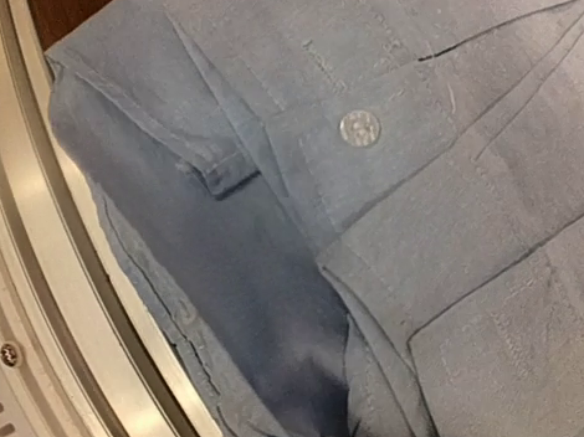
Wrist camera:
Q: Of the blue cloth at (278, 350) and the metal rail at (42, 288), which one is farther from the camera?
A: The metal rail
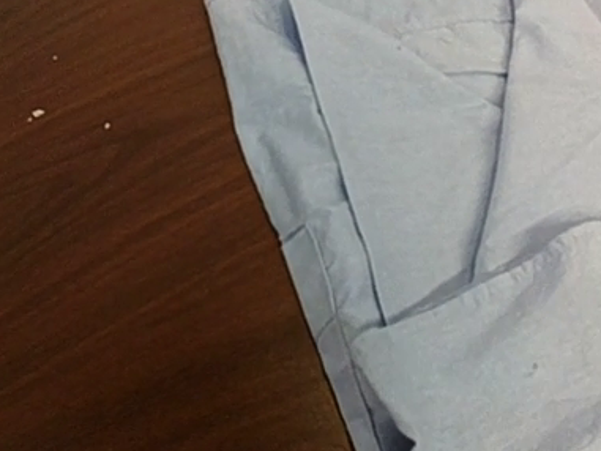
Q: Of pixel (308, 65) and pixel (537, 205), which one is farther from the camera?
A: Pixel (308, 65)
